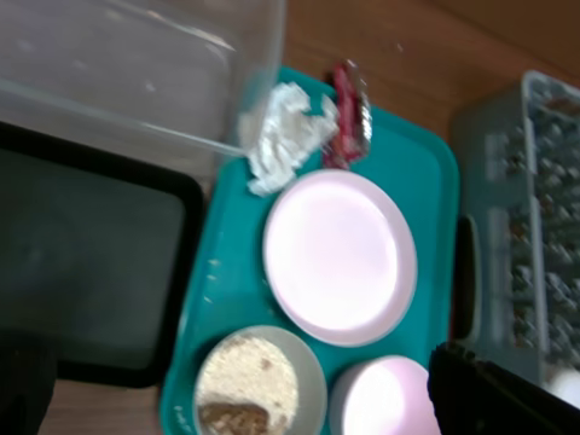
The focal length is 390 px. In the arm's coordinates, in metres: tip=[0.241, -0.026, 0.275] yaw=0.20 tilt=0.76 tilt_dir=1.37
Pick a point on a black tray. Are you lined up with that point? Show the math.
Black tray: at (27, 231)
Spot straight below the gripper: (133, 322)
Gap right in the image ≈ -0.095 m
Gap up in the image ≈ 0.076 m
Image right, in the arm's axes = (cos(yaw), sin(yaw)) = (cos(0.20), sin(0.20)) = (0.980, 0.199)
Image up, in the arm's axes = (-sin(yaw), cos(yaw)) = (-0.199, 0.980)
Move = gap right × image right + gap up × image up = -0.095 × (0.980, 0.199) + 0.076 × (-0.199, 0.980) = (-0.108, 0.056) m
Target = tip + move = (0.241, -0.026) + (-0.108, 0.056) = (0.133, 0.030) m
Length of the move = √((-0.108)² + 0.056²) = 0.122 m
Lined up (within 0.02 m)? 0.122 ≥ 0.02, so no
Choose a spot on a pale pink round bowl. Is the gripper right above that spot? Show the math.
Pale pink round bowl: at (341, 259)
Spot straight below the gripper: (133, 322)
Gap right in the image ≈ 0.217 m
Gap up in the image ≈ 0.067 m
Image right, in the arm's axes = (cos(yaw), sin(yaw)) = (cos(0.20), sin(0.20)) = (0.980, 0.199)
Image up, in the arm's axes = (-sin(yaw), cos(yaw)) = (-0.199, 0.980)
Move = gap right × image right + gap up × image up = 0.217 × (0.980, 0.199) + 0.067 × (-0.199, 0.980) = (0.199, 0.109) m
Target = tip + move = (0.241, -0.026) + (0.199, 0.109) = (0.440, 0.083) m
Length of the move = √(0.199² + 0.109²) = 0.227 m
Lined up (within 0.02 m)? 0.227 ≥ 0.02, so no
